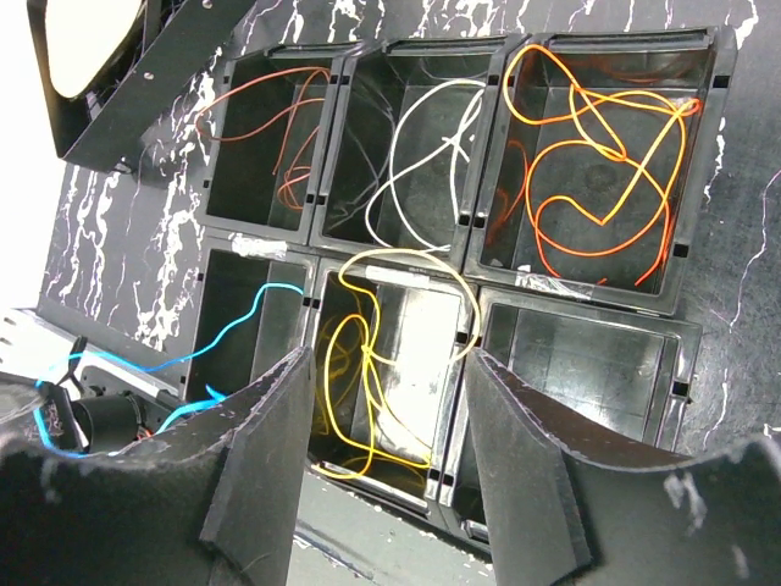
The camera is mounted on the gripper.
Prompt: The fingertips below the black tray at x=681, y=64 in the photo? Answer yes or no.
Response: Yes

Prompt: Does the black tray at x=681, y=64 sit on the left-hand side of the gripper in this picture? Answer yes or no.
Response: No

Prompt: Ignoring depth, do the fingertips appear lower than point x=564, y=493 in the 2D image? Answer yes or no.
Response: No

